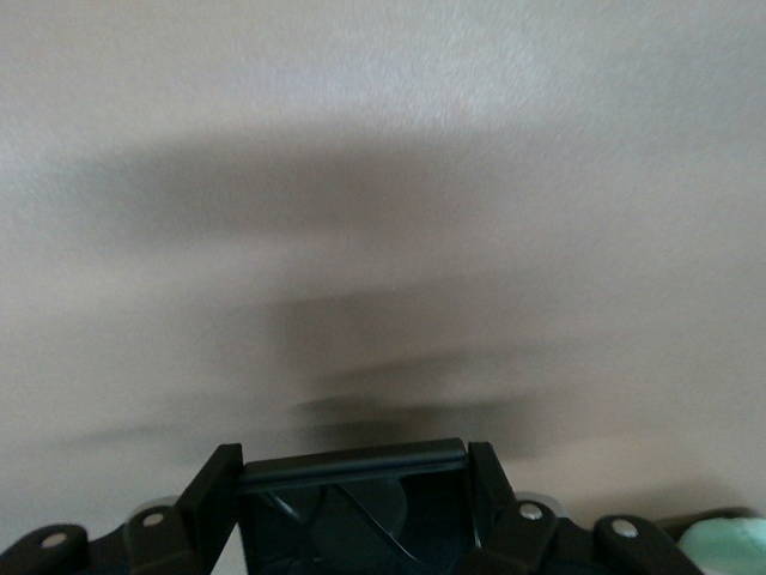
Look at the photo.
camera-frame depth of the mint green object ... 16.8 centimetres
